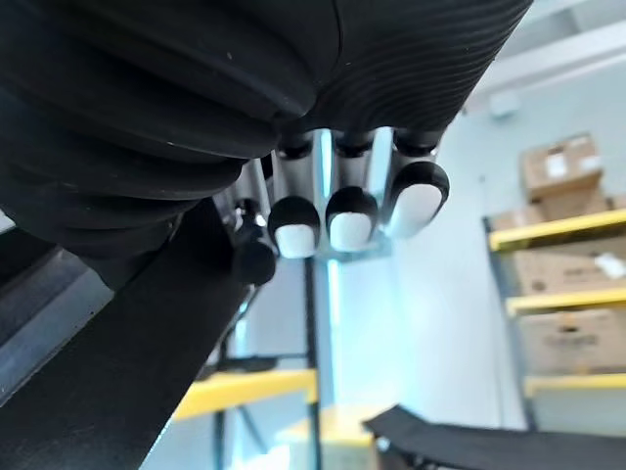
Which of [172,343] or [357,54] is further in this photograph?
[172,343]

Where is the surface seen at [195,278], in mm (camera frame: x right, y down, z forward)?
(-44, 13, 117)

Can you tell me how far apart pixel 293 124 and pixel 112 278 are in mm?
84

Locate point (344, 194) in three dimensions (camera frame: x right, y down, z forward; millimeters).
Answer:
(15, -20, 113)

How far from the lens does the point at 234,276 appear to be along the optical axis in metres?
0.128

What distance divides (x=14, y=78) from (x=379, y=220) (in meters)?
0.107

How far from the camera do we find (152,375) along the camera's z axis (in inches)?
3.85

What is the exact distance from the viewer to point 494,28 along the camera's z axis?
61mm

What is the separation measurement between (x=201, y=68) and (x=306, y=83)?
0.073 feet

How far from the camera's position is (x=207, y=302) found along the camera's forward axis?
4.66 inches

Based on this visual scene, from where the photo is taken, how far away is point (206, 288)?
0.119 meters

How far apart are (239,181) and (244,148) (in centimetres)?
7.4

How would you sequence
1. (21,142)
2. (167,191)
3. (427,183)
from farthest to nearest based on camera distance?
(427,183), (167,191), (21,142)

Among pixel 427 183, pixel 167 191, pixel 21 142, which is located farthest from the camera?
pixel 427 183

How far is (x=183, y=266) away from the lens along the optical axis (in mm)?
115

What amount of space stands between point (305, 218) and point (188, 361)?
0.220ft

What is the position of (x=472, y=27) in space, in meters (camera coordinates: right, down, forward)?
(0.034, -0.044, 0.059)

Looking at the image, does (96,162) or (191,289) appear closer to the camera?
(96,162)

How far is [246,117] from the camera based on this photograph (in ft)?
0.195

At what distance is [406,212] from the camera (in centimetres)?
10.6

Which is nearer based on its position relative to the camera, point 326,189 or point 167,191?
point 167,191

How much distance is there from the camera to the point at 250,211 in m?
0.137

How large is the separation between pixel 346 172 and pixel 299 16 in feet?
0.210
